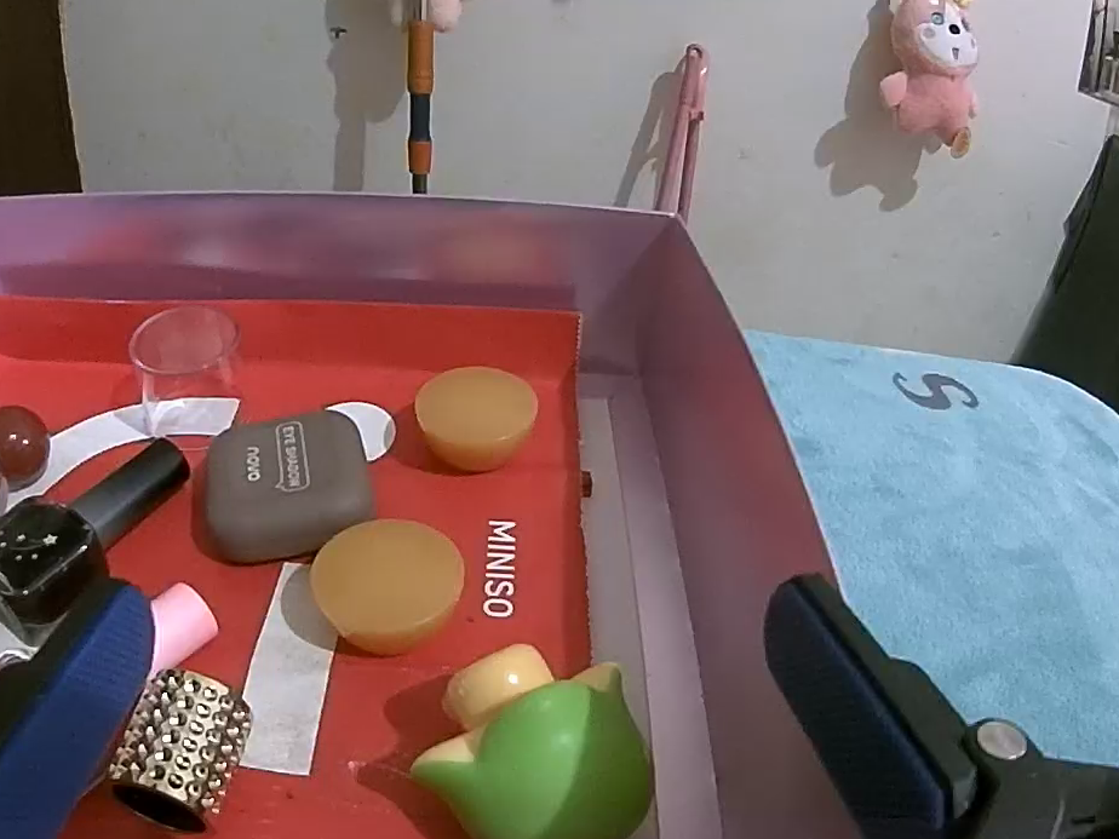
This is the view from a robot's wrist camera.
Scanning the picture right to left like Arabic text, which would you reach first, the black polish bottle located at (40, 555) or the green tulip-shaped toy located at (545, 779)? the green tulip-shaped toy
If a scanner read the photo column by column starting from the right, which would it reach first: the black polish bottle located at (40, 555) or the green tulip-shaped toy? the green tulip-shaped toy
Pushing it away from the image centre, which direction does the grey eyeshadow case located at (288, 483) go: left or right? left
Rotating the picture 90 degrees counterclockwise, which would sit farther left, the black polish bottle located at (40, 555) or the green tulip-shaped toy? the black polish bottle
